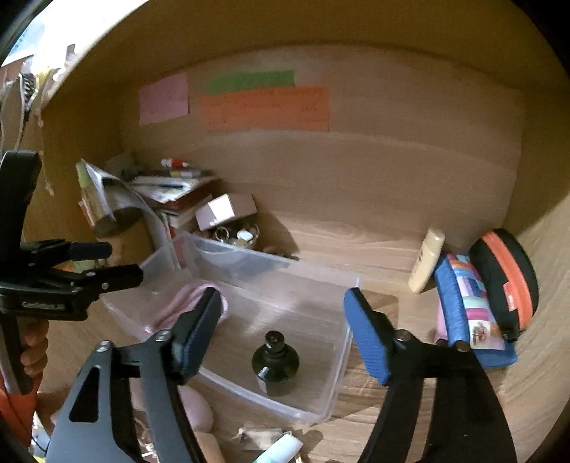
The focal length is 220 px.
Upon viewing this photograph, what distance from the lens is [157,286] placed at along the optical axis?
26.4cm

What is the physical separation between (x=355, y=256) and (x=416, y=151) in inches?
7.74

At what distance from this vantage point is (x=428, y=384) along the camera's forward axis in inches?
6.48

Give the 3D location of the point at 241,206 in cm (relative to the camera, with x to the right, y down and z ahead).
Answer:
(-6.1, -4.6, 32.6)

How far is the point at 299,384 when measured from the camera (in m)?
0.190

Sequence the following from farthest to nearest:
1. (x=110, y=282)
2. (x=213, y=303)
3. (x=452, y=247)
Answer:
(x=452, y=247)
(x=110, y=282)
(x=213, y=303)

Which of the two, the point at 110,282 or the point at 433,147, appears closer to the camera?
the point at 110,282

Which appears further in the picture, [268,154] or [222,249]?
[268,154]

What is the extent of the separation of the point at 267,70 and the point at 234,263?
0.920 feet

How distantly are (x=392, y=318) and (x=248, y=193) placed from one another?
29.0 centimetres

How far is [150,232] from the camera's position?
32.0 cm

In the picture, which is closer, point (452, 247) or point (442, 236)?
point (442, 236)

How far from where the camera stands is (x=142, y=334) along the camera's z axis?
0.162 m

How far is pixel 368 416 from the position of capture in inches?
5.93

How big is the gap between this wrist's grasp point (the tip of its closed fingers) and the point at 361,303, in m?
0.050

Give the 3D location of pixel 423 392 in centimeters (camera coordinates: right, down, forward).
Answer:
(15.6, 17.2, 15.8)

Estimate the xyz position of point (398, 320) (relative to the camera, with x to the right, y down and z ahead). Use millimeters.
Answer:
(158, 113, 252)

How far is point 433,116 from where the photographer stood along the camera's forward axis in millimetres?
207

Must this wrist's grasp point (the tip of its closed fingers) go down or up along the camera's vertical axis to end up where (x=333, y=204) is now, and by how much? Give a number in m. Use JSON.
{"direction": "up", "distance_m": 0.085}

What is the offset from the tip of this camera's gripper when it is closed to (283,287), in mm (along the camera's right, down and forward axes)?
(0, 30, 155)

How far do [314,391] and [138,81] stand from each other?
0.596 m

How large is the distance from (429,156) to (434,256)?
0.449 feet

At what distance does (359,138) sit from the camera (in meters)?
0.263

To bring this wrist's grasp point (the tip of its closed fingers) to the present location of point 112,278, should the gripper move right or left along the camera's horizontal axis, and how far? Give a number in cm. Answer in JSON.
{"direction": "left", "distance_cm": 12.2}

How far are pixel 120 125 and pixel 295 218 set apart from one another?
1.536 ft

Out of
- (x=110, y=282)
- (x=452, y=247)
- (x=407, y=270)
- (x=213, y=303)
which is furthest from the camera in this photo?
(x=407, y=270)

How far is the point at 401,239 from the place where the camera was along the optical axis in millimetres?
311
